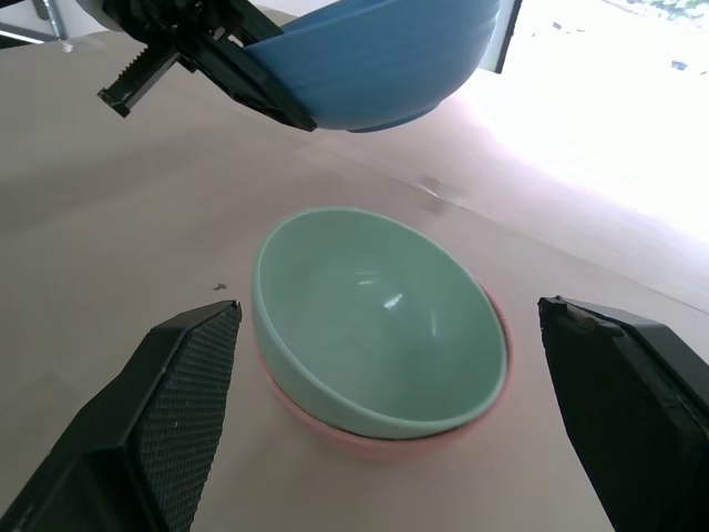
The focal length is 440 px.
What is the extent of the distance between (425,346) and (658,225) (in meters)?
0.30

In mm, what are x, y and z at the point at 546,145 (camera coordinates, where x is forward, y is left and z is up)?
(501, -228, 138)

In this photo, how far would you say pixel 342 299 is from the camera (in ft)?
0.83

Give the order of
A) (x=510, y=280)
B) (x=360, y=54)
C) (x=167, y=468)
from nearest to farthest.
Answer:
(x=167, y=468), (x=360, y=54), (x=510, y=280)

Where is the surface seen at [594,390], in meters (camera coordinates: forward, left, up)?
(0.076, -0.043, -0.022)

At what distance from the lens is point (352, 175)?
410 mm

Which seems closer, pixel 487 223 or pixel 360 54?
pixel 360 54

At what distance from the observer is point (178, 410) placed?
68 millimetres

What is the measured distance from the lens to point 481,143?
490mm

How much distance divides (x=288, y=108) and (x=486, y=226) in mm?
222

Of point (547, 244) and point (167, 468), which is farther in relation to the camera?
point (547, 244)

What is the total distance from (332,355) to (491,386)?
8.7 cm

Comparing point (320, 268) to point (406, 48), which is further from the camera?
point (320, 268)

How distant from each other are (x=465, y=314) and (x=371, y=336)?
0.178 ft

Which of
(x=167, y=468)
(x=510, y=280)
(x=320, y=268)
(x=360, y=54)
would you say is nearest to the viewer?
(x=167, y=468)

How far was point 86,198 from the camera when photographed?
33.9 cm

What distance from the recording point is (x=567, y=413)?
0.09m

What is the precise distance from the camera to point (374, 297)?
0.26 m

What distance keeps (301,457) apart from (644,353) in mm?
173

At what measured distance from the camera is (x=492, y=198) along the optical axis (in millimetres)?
404

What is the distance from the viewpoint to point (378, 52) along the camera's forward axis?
0.604ft

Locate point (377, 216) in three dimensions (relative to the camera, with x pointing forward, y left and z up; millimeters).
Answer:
(248, -16, 28)

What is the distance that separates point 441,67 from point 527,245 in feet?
0.67
